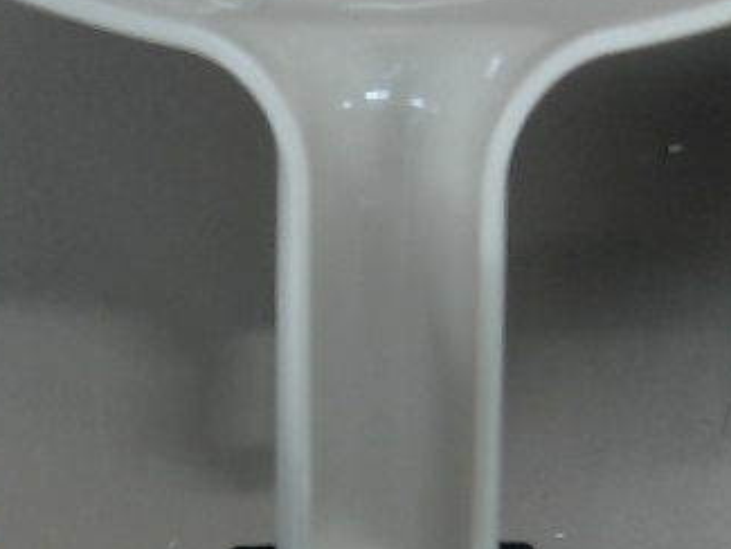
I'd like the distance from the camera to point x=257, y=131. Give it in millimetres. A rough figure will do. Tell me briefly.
The camera is separated from point x=257, y=131 by 211 millimetres.
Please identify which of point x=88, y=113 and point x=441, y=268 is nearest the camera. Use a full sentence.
The nearer to the camera, of point x=88, y=113 and point x=441, y=268, is point x=441, y=268.
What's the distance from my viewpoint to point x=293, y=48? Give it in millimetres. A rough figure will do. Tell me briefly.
The depth at point x=293, y=48 is 156 millimetres.
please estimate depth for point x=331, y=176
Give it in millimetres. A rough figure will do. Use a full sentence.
From the viewpoint of this photo, point x=331, y=176 is 157 millimetres away.
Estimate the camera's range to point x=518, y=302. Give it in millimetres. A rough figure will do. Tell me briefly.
The distance between the lens and point x=518, y=302 is 224 millimetres.
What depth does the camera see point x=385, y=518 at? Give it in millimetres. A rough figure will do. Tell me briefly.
The depth of point x=385, y=518 is 159 millimetres.
